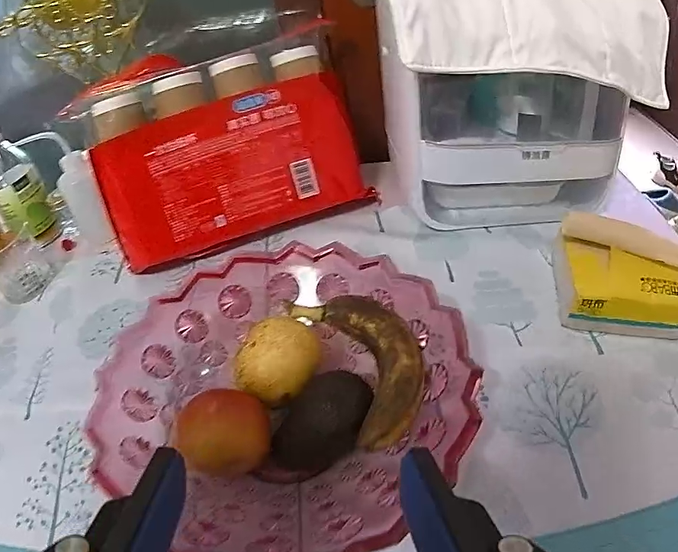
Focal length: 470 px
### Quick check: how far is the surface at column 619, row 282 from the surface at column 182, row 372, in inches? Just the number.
15.3

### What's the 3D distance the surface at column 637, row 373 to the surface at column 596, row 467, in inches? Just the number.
4.2

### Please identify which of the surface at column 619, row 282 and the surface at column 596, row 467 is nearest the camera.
surface at column 596, row 467

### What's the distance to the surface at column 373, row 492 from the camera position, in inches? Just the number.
10.9

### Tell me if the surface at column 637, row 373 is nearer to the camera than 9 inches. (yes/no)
no

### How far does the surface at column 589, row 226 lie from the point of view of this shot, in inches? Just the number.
14.8

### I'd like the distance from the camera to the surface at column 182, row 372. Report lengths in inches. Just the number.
14.3

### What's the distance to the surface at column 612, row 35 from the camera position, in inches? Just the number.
13.4

